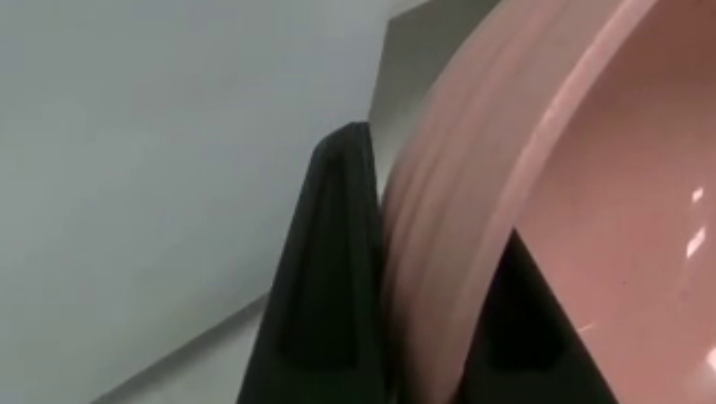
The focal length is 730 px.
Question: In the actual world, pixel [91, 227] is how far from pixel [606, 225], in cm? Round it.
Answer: Somewhere around 37 cm.

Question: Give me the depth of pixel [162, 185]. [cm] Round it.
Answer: Depth: 47 cm.

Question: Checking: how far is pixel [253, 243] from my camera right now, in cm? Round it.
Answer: 61 cm.

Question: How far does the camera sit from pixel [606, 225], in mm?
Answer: I'd estimate 151 mm.

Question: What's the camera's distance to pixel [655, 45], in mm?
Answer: That's 134 mm.

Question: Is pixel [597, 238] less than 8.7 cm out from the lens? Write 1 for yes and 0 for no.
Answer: 0

